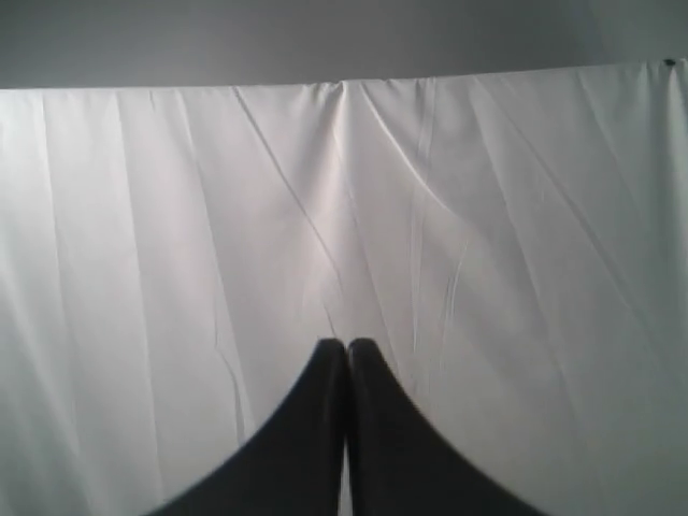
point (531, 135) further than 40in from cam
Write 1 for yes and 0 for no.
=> 0
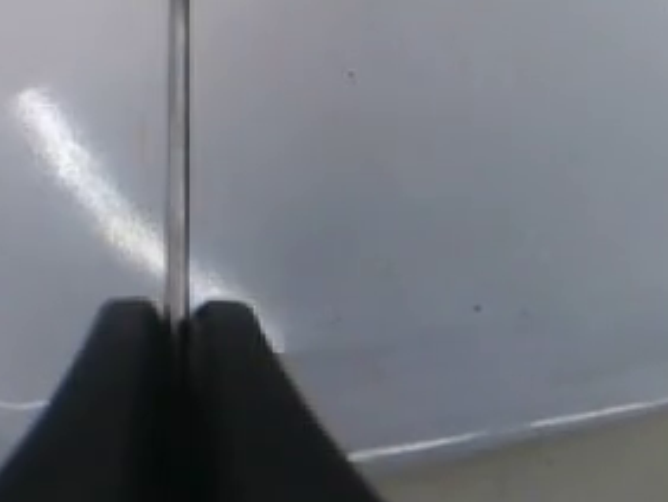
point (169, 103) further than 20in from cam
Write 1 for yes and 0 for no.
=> 0
